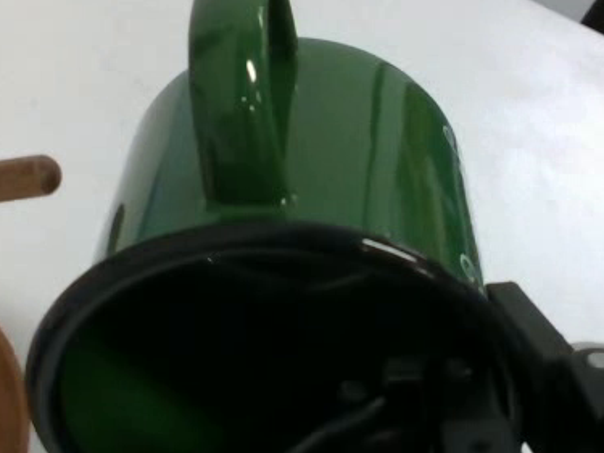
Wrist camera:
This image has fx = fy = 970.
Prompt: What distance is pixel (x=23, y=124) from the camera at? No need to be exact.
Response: 17in

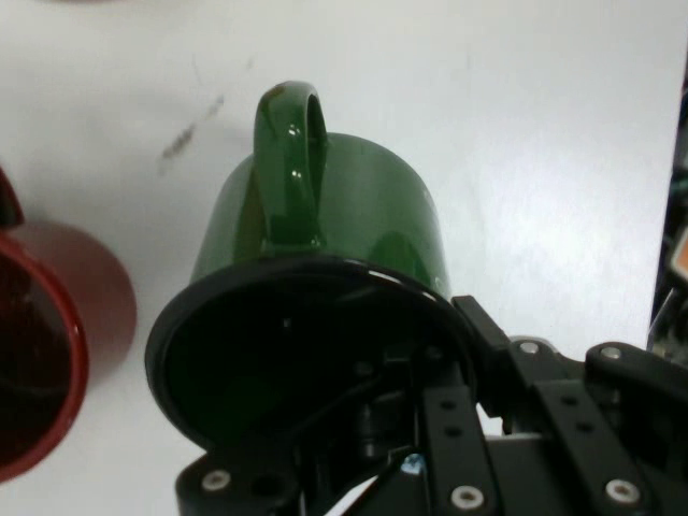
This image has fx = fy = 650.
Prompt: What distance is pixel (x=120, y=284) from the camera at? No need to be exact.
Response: 12in

